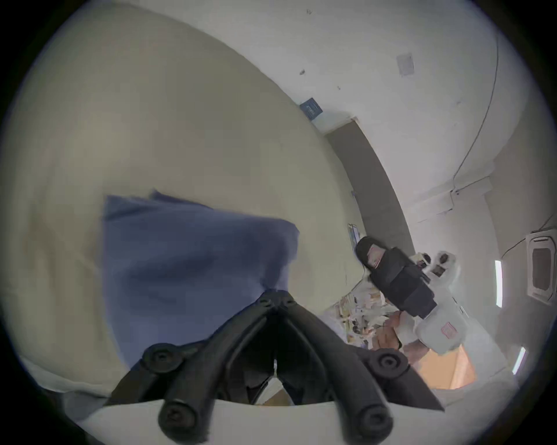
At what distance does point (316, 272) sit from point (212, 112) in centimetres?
40.8

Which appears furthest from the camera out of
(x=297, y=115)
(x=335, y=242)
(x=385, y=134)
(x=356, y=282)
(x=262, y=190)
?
(x=385, y=134)

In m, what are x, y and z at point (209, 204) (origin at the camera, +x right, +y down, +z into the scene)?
(-0.090, -0.025, 0.200)

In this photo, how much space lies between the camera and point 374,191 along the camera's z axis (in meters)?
0.978

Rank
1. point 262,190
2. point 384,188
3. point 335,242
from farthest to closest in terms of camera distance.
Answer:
point 384,188 > point 335,242 > point 262,190

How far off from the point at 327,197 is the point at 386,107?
1311mm

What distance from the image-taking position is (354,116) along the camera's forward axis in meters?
1.163

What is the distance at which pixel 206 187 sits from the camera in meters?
0.203

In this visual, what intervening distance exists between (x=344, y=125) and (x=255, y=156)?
1265mm

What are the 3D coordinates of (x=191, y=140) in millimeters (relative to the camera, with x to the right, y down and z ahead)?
(-128, -122, 200)

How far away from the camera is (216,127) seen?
0.249 metres

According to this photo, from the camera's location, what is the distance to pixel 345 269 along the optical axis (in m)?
0.543

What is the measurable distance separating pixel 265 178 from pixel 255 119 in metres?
0.193

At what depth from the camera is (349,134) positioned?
1.135 m

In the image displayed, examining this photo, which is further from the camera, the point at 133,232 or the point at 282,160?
the point at 282,160

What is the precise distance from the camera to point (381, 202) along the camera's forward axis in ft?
3.102

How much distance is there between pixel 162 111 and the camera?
0.539 feet

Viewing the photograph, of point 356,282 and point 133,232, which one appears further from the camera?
point 356,282

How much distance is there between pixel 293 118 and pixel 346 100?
738 mm

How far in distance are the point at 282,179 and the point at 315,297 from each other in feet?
0.915

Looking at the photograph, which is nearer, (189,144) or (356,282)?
(189,144)

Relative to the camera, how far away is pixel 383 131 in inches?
52.79

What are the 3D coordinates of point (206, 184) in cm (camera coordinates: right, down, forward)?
(-9.7, -5.2, 20.4)
